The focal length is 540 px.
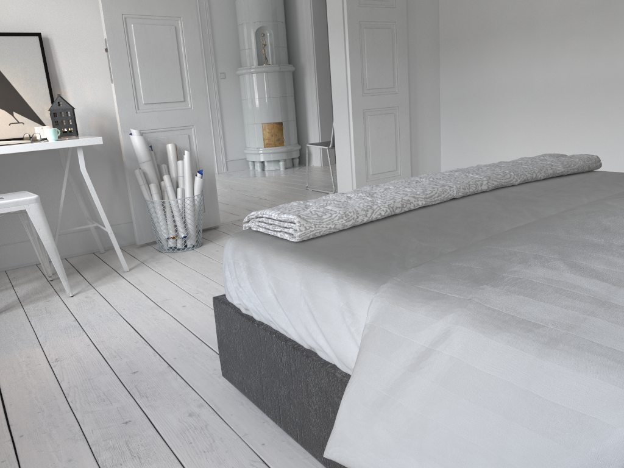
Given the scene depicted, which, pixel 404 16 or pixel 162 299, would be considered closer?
pixel 162 299

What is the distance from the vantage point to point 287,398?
4.57 feet

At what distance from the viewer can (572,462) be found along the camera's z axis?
66cm

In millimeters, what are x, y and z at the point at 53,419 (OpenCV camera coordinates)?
(-791, 574, 1656)

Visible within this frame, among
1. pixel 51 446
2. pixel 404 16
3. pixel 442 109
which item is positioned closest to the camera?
pixel 51 446

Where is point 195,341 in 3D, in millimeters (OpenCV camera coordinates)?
(-461, 432, 2135)

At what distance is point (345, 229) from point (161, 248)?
2380mm

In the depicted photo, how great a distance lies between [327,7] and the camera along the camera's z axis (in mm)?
4601

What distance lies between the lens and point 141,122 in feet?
11.6

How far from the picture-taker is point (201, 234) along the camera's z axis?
3.60m

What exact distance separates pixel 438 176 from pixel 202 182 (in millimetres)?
2074

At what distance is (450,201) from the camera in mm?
1665

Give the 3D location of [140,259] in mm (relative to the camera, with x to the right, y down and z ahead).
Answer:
(-1072, 170, 3377)

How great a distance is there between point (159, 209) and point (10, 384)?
1.63 meters

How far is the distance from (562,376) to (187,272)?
99.2 inches

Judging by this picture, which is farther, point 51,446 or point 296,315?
point 51,446

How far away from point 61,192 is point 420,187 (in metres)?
2.64

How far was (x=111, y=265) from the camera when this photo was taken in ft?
10.8

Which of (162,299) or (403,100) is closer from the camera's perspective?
(162,299)

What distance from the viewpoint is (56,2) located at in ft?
10.8

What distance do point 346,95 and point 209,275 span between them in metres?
2.33

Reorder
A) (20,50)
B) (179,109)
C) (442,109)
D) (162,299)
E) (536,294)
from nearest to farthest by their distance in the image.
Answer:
(536,294), (162,299), (20,50), (179,109), (442,109)

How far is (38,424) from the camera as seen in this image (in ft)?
5.37
